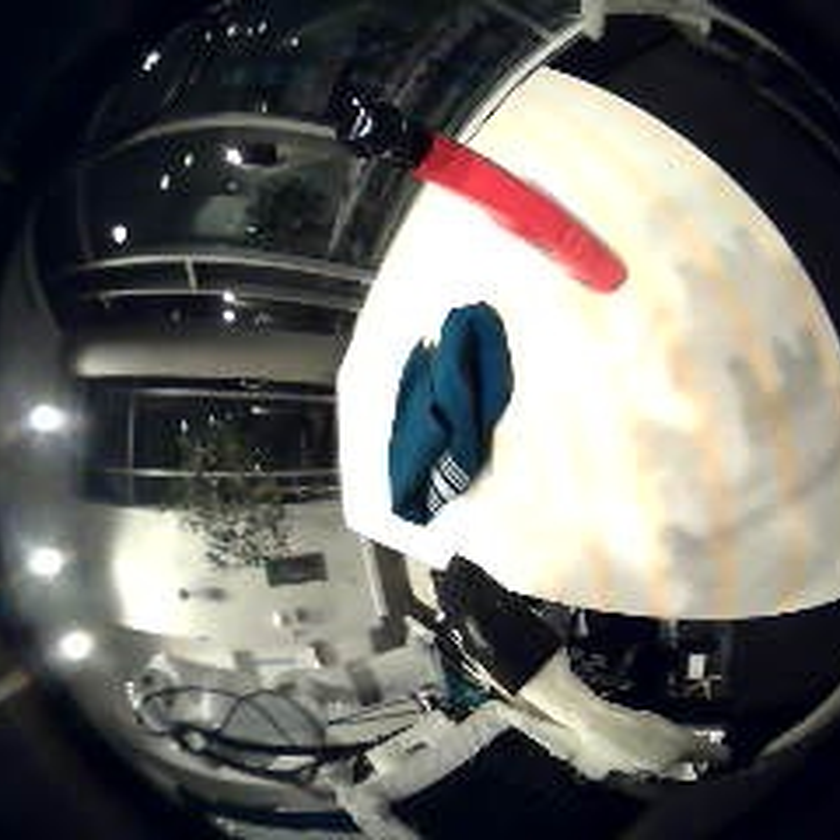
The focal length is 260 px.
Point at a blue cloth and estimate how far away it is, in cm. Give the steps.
Location: (456, 383)
Edges: (410, 520), (482, 304)
Span in the image = sqrt((482 - 410)**2 + (520 - 304)**2) = 228 px
Actual span ~ 32.3 cm
Depth = focal length * actual span / span in the image = 260 * 32.3 / 228 = 36.8 cm
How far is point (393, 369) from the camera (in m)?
0.75
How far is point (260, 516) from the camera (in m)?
1.89
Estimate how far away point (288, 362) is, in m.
2.50
